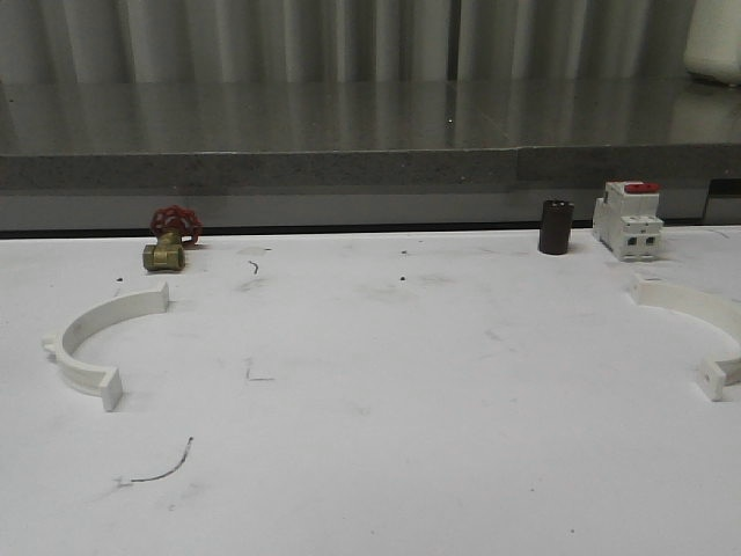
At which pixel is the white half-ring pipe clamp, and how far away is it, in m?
(81, 373), 0.387 m
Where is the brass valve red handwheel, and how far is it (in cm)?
(175, 226), 60.0 cm
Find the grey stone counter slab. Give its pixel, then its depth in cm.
(56, 136), 128.4 cm
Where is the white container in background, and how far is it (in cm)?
(712, 51), 101.7 cm
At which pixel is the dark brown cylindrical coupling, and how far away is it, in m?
(555, 216), 0.576 m
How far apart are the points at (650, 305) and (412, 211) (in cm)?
27.7
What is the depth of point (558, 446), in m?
0.339
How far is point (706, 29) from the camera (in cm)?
103.0
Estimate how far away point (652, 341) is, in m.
0.441
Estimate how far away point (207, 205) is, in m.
0.652
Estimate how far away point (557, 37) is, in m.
1.250
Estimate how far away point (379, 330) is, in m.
0.464
